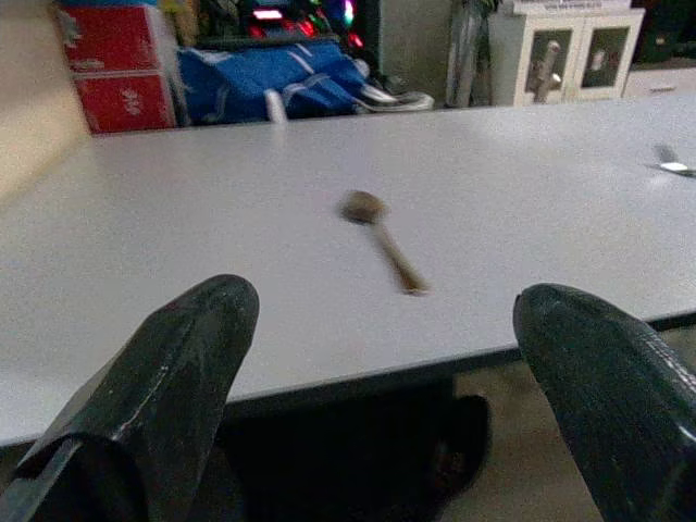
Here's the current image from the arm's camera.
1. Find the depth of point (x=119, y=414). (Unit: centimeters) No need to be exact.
6 cm
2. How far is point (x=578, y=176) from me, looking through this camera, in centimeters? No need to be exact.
50 cm
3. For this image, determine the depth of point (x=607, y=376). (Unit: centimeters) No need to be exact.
7 cm
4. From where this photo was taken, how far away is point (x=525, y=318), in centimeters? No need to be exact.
10 cm
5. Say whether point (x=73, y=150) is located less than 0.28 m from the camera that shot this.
no
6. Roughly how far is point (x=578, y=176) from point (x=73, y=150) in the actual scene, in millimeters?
669 mm
